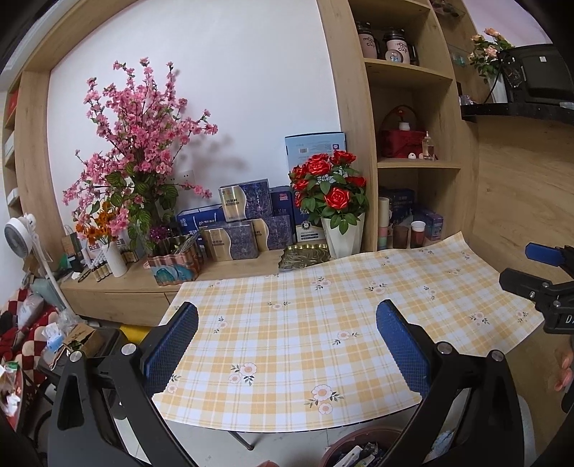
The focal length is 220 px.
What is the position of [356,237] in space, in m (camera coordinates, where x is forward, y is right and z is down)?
(0.810, 0.269, -0.004)

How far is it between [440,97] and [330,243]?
827mm

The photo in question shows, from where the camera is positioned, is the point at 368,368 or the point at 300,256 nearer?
the point at 368,368

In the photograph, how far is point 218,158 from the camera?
101.9 cm

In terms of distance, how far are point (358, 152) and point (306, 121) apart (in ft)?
1.095

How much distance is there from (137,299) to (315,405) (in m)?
0.955

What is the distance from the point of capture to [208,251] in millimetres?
1021

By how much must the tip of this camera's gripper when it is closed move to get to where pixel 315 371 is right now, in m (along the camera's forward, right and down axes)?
(0.276, 0.063, 0.248)

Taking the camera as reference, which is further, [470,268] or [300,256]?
[300,256]

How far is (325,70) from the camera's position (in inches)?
32.94

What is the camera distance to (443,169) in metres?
0.768

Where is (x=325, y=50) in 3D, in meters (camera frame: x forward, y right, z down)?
(0.788, 0.200, -0.938)

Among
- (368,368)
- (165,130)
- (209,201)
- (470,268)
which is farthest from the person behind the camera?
(209,201)

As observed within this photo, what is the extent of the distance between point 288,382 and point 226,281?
0.476 m

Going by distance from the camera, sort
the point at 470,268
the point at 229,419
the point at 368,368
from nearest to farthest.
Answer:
the point at 229,419
the point at 368,368
the point at 470,268

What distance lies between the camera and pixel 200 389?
37.5cm

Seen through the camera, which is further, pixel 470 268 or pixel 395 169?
pixel 395 169

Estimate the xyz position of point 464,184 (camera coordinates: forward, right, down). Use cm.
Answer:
(67.2, 74.4, -22.6)

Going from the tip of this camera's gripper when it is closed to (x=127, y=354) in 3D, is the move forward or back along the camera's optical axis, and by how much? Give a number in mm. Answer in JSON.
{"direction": "back", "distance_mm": 71}

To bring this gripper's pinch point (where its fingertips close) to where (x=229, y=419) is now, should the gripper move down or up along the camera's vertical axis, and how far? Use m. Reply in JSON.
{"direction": "down", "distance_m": 0.314}

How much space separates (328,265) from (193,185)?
712 millimetres

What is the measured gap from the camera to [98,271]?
93.7cm

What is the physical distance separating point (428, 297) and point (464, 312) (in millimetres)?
128

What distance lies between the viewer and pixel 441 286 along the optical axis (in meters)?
0.567

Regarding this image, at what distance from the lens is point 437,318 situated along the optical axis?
1.502 ft

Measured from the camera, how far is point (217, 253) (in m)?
0.990

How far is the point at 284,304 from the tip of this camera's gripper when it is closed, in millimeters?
524
